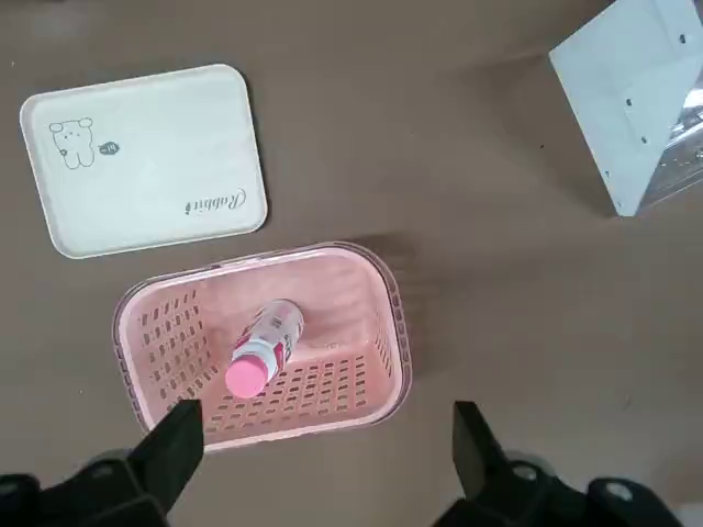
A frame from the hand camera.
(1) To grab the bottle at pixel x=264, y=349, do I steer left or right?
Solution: Left.
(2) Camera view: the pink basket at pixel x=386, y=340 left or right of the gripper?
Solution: Right.
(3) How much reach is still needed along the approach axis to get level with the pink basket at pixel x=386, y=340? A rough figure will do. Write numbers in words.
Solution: Twelve inches.
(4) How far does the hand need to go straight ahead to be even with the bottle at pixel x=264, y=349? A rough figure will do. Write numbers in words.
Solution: Eleven inches.
